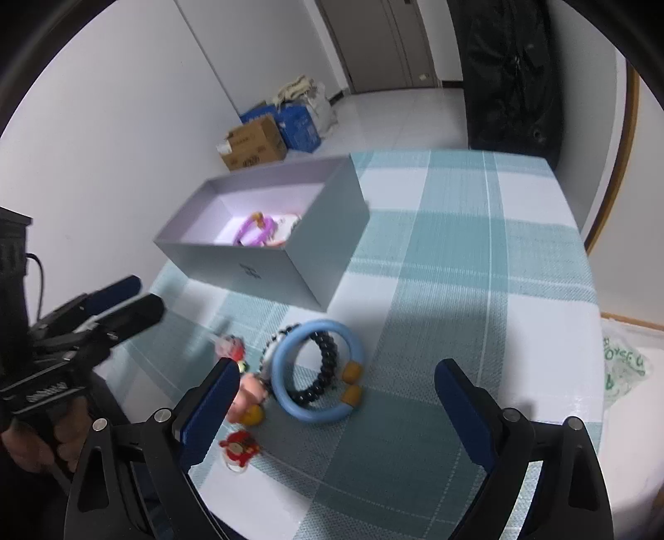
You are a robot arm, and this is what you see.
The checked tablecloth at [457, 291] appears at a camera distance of 14.8 cm.
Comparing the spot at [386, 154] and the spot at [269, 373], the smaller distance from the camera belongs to the spot at [269, 373].
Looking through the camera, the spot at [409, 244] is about 18.2 cm away.
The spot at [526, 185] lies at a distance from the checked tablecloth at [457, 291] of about 14.4 cm.
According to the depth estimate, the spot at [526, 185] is 17.7 cm from the camera.
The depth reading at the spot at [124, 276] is 76.1 cm.
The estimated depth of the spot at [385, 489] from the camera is 9.6 cm.
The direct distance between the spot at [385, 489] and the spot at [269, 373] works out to 9.5 cm.
